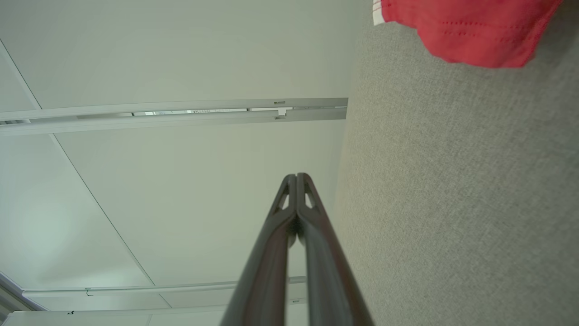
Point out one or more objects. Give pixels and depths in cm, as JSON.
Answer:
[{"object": "garment", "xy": [470, 32], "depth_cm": 10.4}]

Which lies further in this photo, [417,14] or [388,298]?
[388,298]

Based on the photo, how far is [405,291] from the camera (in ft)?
0.75

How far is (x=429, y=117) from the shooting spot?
0.595 ft

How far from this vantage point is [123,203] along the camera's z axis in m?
0.89

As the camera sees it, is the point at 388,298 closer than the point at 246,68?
Yes

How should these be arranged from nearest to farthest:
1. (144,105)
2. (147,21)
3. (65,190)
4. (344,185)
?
1. (344,185)
2. (147,21)
3. (144,105)
4. (65,190)

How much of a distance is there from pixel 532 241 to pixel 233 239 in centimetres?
106.5

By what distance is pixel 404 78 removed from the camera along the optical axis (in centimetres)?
21.4

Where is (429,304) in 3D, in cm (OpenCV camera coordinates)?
(12.1, 12.4, 19.3)

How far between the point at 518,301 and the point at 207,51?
732 mm

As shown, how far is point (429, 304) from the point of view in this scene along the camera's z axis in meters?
0.19

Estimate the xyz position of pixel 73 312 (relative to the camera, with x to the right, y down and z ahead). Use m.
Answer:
(-1.377, 0.949, 1.323)

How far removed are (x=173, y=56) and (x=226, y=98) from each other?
0.18 meters

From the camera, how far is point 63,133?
2.326ft

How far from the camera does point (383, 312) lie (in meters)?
0.28

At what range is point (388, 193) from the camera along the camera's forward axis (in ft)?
0.82

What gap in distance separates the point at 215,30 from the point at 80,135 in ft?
1.89
